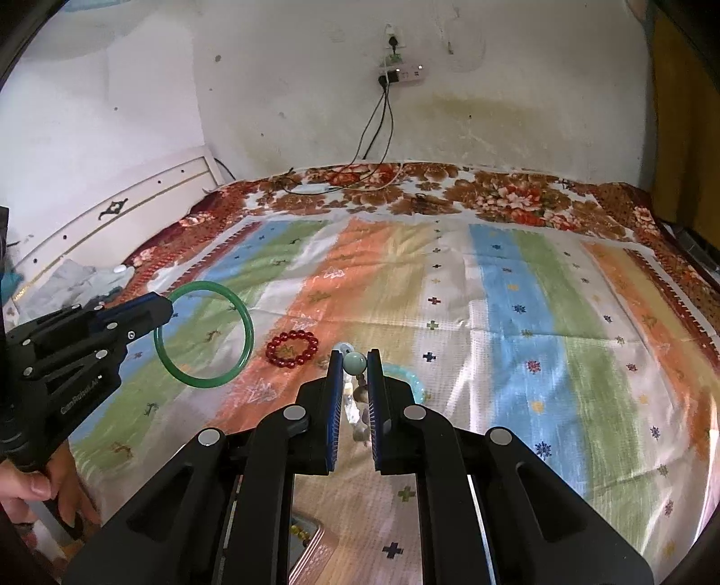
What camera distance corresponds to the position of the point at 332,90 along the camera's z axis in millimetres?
876

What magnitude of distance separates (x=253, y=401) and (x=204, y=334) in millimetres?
180

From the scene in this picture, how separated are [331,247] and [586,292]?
55.6 centimetres

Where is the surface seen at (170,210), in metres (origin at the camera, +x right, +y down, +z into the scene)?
(-0.800, -0.358, 0.940)

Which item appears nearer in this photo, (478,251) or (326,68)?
(478,251)

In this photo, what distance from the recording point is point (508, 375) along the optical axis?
296 millimetres

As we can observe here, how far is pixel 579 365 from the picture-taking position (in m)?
0.283

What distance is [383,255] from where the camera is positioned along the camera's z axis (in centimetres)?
56.9

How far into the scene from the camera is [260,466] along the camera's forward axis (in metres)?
0.056

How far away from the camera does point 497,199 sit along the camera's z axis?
775 mm

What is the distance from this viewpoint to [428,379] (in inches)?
12.21

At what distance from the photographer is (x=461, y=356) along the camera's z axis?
0.330 m

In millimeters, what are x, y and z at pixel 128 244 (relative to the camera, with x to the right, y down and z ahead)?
(-861, -189, 755)

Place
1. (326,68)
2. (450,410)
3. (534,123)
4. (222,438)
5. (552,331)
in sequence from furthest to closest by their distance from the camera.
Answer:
1. (326,68)
2. (534,123)
3. (552,331)
4. (450,410)
5. (222,438)

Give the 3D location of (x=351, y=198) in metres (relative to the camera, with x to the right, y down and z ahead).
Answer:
(-0.024, -0.324, 0.893)

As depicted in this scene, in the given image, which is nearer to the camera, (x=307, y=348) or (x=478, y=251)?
(x=307, y=348)

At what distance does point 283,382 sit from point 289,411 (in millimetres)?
272

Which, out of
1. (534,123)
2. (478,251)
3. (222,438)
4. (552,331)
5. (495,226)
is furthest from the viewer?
(534,123)

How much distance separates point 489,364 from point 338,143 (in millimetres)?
1027

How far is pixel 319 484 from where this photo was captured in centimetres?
21.4

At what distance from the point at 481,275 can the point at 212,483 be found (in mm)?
500

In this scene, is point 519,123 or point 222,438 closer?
point 222,438

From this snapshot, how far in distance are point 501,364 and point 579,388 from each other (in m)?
0.118
